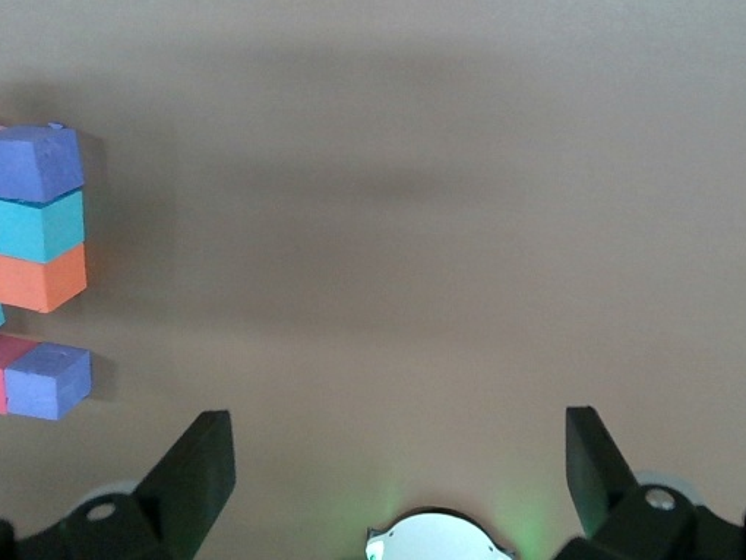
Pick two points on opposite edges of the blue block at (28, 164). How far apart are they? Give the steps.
Real span ≈ 7.5 cm
Edges: (22, 126), (35, 200)
Span in pixels = √((35 - 22)² + (200 - 126)²) = 75 px
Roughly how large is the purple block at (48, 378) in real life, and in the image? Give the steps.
Real span ≈ 8.5 cm
Edges: (48, 344), (48, 418)
Span in pixels = 418 - 344 = 74 px
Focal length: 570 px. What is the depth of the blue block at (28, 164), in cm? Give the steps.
Distance from the camera = focal length · real span / span in pixels = 570 · 7.5 / 75 = 57.0 cm
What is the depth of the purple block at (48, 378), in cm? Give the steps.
Distance from the camera = focal length · real span / span in pixels = 570 · 8.5 / 74 = 65.5 cm
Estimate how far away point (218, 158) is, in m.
0.567
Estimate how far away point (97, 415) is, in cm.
71.1
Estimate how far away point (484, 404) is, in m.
0.631
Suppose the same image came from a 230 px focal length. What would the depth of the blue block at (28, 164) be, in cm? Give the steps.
Distance from the camera = focal length · real span / span in pixels = 230 · 7.5 / 75 = 23.0 cm
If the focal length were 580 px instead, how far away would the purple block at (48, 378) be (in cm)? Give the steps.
Distance from the camera = focal length · real span / span in pixels = 580 · 8.5 / 74 = 66.6 cm
